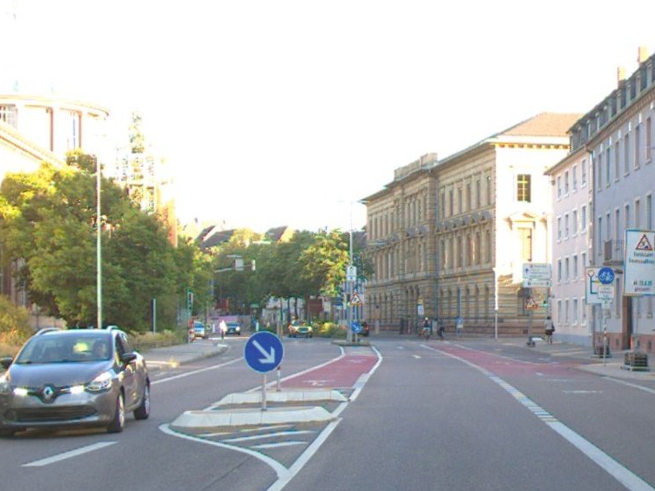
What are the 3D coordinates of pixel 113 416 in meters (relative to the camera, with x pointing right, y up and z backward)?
(-3.02, -2.34, -20.66)

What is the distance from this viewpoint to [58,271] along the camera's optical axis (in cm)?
6199

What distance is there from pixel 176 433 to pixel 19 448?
2.36 meters

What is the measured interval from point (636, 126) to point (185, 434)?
167ft

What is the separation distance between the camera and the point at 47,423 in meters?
20.4

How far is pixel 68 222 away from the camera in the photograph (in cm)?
6473

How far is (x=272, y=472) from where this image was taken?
47.3 ft

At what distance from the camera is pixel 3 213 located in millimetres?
64353

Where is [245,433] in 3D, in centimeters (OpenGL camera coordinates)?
(-110, -245, -1940)

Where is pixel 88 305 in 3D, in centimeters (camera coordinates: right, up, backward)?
(-1038, -255, -6403)

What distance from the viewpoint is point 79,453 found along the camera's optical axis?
17.7 m

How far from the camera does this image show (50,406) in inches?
810

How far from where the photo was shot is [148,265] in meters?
64.6

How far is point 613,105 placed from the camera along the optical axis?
7779 centimetres
